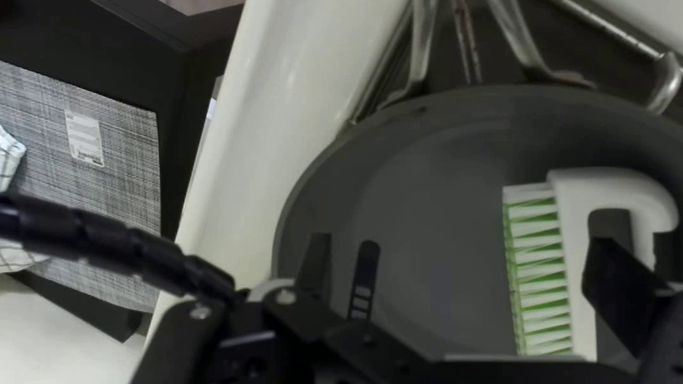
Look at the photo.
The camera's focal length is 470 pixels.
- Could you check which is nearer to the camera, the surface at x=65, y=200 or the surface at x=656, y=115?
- the surface at x=656, y=115
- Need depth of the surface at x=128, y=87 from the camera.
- 50.4 centimeters
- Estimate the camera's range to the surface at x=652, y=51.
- 19.9 centimeters
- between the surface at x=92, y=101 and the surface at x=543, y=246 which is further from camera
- the surface at x=92, y=101
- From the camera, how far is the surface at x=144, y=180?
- 55.6 centimeters
